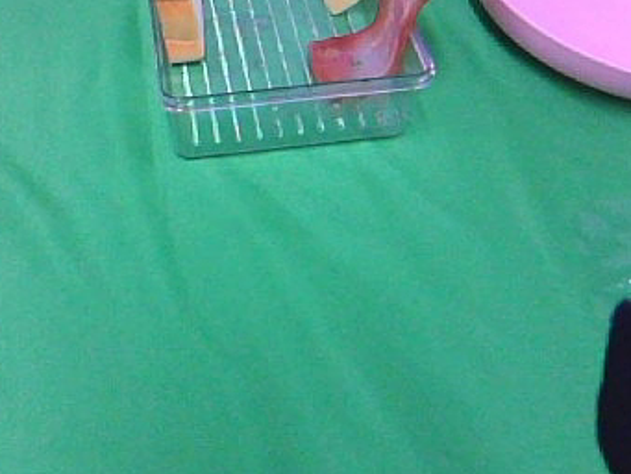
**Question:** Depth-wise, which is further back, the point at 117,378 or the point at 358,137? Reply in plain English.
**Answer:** As for the point at 117,378 and the point at 358,137, the farther away is the point at 358,137.

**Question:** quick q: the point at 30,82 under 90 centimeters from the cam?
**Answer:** Yes

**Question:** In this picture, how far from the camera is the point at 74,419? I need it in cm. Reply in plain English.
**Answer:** The depth of the point at 74,419 is 37.9 centimeters.

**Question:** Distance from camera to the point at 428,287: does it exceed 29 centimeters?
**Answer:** Yes

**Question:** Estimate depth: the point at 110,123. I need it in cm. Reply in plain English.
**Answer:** Relative to the camera, the point at 110,123 sits at a depth of 46.8 centimeters.

